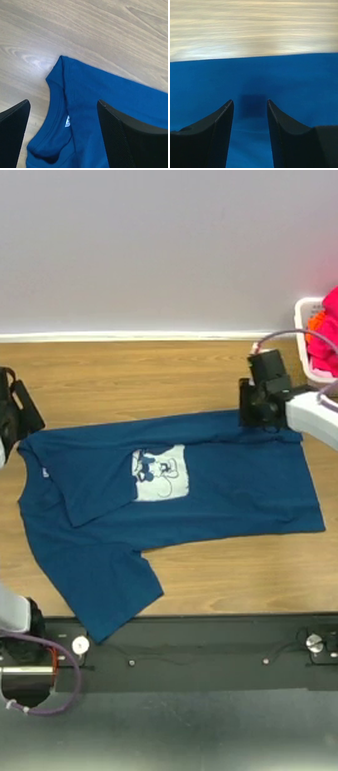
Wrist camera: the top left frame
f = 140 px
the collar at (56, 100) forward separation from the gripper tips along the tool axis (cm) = 6.2
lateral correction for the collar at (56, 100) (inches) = left by 0.6
